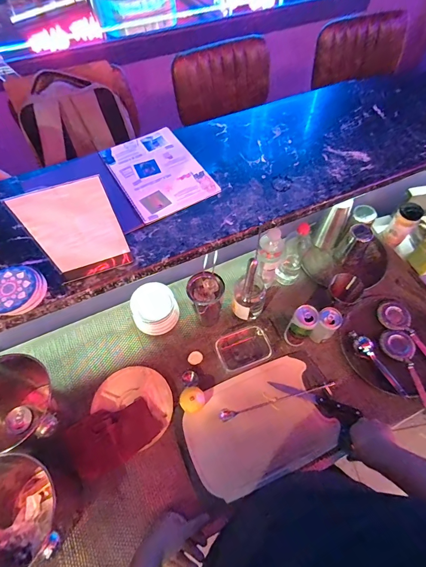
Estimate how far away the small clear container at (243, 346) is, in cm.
84.6
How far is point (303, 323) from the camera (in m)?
0.777
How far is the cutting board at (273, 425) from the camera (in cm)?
76.5
